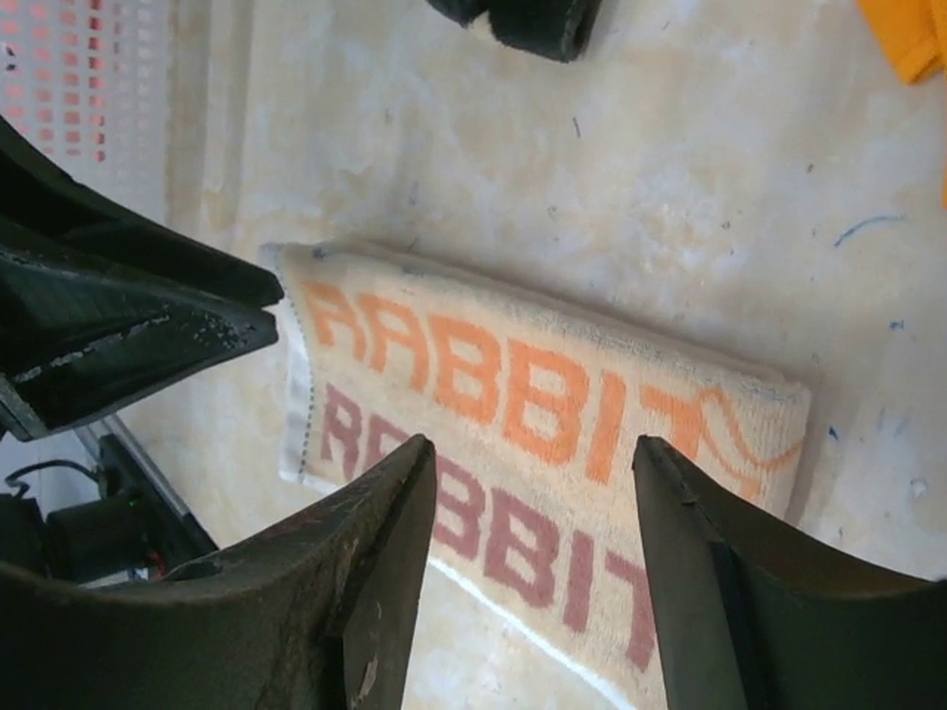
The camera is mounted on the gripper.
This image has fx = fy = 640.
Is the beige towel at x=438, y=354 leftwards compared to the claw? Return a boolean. true
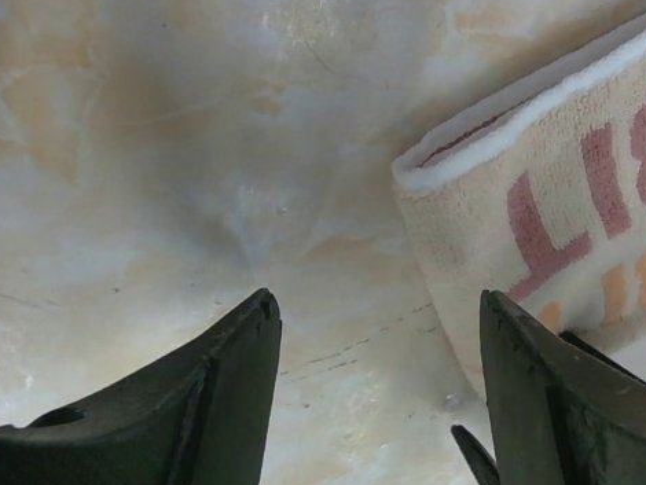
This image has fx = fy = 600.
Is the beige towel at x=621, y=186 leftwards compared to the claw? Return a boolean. false
